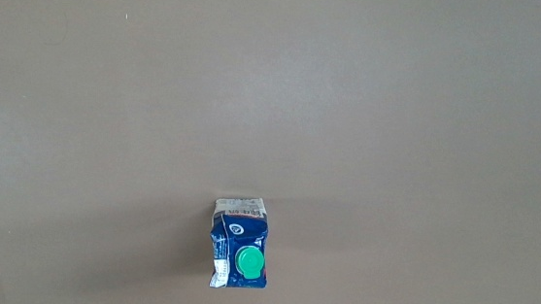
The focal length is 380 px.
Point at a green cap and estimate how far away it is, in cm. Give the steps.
Location: (249, 257)
Opposite edges: (249, 247), (249, 279)
Span in the image = 279 − 247 = 32 px
Actual span ≈ 3.5 cm
Depth = focal length × actual span / span in the image = 380 × 3.5 / 32 = 41.6 cm
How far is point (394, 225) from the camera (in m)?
0.620
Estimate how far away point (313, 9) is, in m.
0.568
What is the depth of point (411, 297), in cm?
64.0
